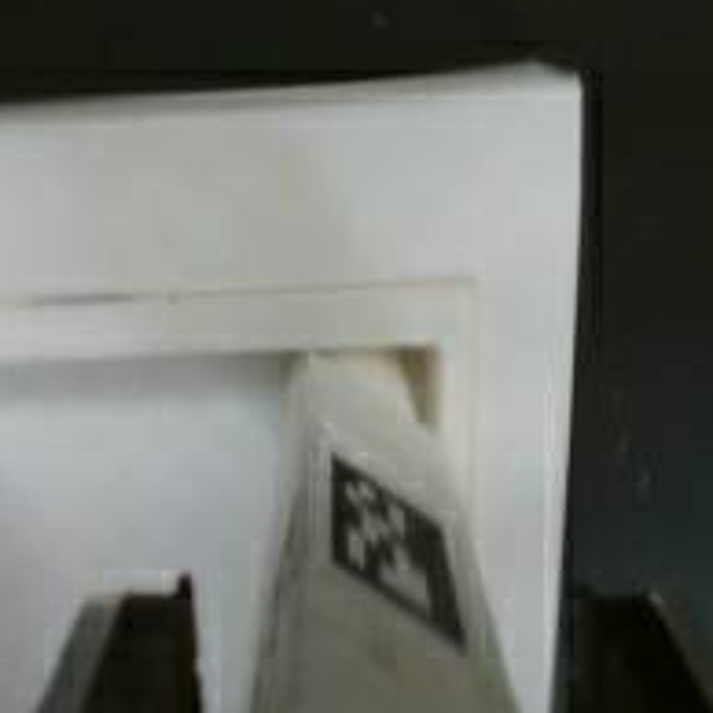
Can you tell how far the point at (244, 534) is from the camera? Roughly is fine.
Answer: About 16 cm from the camera.
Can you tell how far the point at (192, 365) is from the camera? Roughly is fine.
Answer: About 15 cm from the camera.
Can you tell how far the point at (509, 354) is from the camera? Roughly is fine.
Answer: About 12 cm from the camera.
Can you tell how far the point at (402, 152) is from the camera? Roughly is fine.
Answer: About 11 cm from the camera.
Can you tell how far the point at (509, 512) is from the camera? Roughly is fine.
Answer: About 13 cm from the camera.
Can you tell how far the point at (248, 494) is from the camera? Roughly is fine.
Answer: About 15 cm from the camera.
